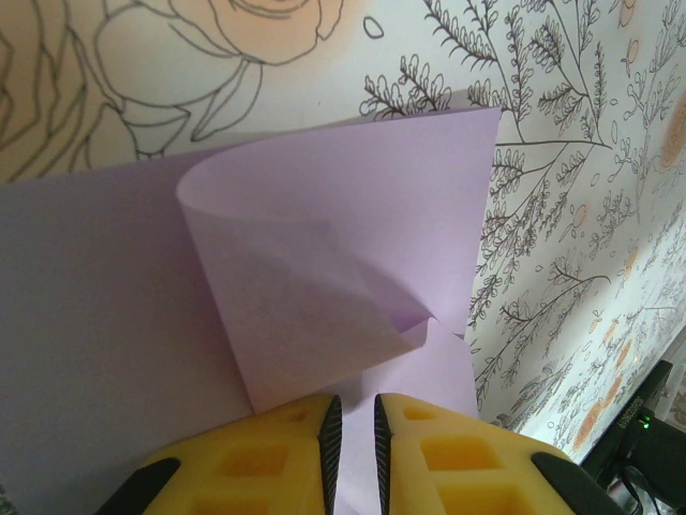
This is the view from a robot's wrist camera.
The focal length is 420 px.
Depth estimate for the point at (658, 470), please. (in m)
about 0.344 metres
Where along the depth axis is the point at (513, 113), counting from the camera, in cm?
about 10.1 centimetres
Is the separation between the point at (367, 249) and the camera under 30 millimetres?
no
